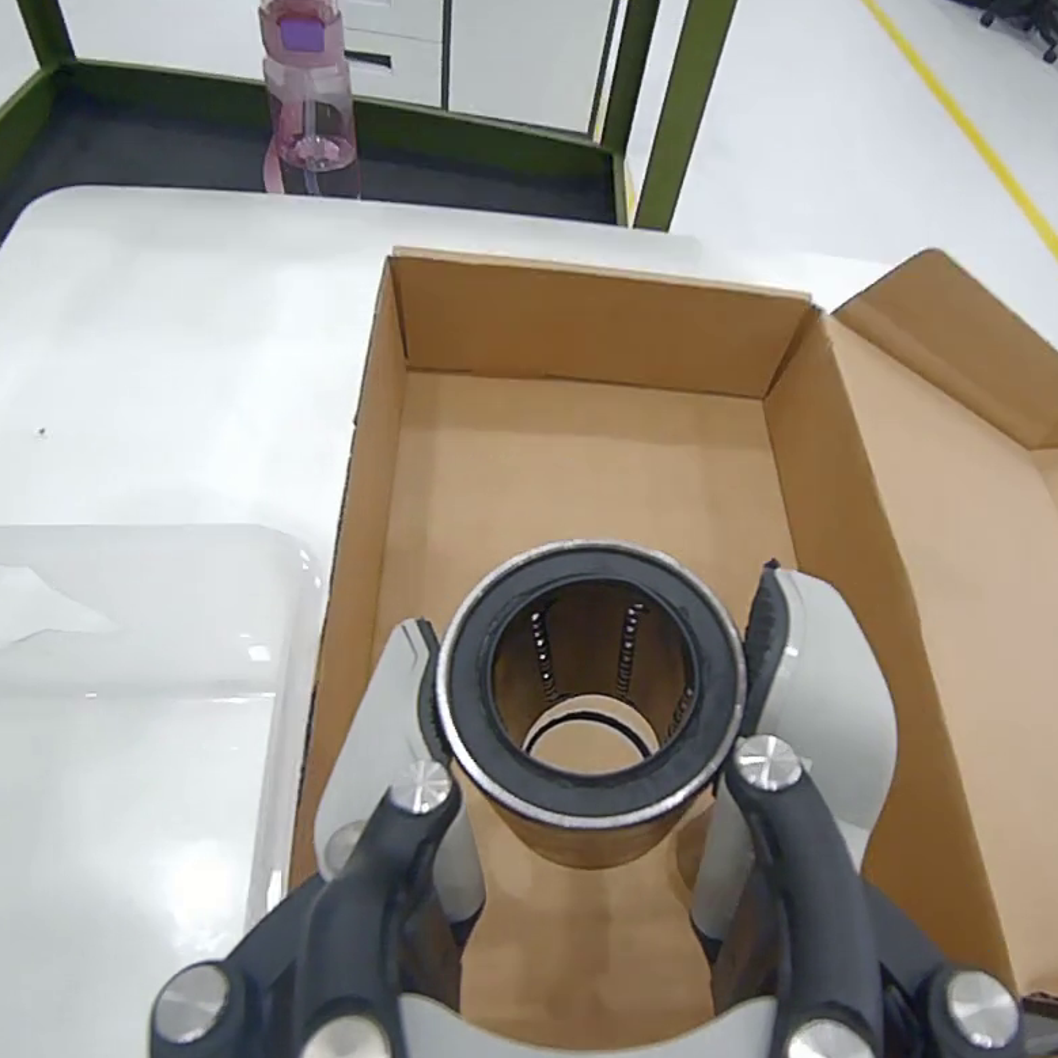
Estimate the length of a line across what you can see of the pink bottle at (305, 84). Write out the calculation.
Actual size ≈ 7.3 cm
Endpoints: (267, 85), (349, 83)
Apparent size = √((349 - 267)² + (85 - 83)²) = 82 px
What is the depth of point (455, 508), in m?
0.317
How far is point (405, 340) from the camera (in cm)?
33.2
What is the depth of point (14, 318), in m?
0.332
